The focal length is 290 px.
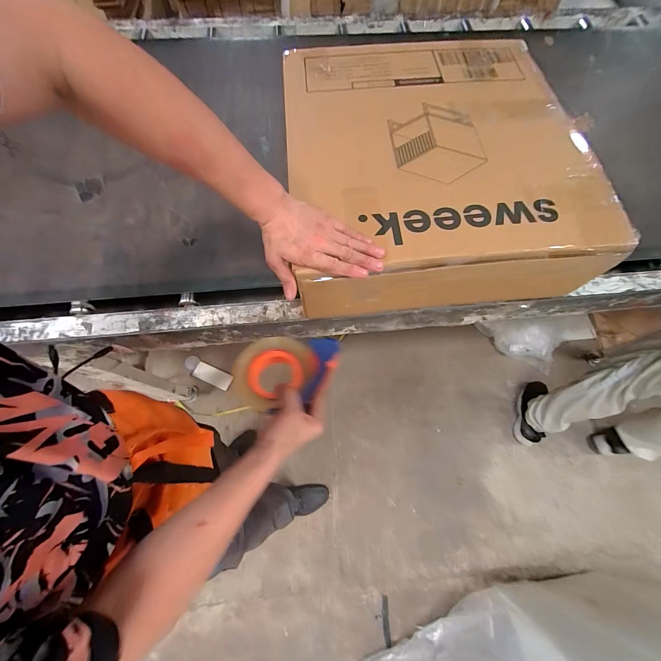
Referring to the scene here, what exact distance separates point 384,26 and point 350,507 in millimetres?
1649

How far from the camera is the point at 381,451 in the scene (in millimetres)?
1197

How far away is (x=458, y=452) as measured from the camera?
3.875 ft

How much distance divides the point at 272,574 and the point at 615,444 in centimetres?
140.0

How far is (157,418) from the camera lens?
559mm

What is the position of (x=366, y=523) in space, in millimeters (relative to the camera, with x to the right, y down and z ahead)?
(141, 747, 1122)

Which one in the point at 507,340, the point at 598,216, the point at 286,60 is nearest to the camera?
the point at 598,216

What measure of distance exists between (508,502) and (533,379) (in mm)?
526

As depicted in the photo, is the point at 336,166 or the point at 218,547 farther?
the point at 336,166

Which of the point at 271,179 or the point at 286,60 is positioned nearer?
the point at 271,179

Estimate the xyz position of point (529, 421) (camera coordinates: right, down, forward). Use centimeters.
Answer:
(78.8, 35.8, 114.8)

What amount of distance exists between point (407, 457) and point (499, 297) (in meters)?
0.858

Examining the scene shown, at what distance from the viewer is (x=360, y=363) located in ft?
4.354

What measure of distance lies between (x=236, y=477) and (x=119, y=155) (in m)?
0.736

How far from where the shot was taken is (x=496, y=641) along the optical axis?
85.5 cm

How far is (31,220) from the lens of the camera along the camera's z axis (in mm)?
582

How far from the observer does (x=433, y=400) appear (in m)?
1.270

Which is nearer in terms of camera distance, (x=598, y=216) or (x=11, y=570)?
(x=11, y=570)

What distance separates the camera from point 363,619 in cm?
104.0

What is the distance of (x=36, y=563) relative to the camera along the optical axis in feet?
0.805

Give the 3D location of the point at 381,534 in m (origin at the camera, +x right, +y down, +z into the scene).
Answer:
(0.195, 0.776, 1.106)

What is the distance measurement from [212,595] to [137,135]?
1.393 metres

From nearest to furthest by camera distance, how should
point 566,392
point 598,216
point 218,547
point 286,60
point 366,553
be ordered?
point 218,547, point 598,216, point 286,60, point 566,392, point 366,553
